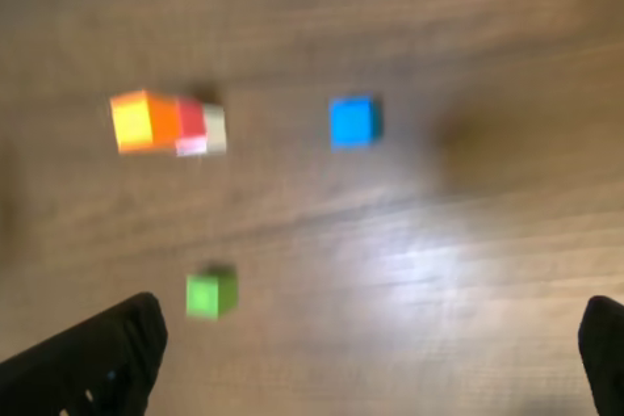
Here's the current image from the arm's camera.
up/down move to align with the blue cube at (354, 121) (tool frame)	2.0 cm down
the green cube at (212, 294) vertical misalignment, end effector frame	14.0 cm down
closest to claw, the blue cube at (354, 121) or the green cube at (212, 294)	blue cube
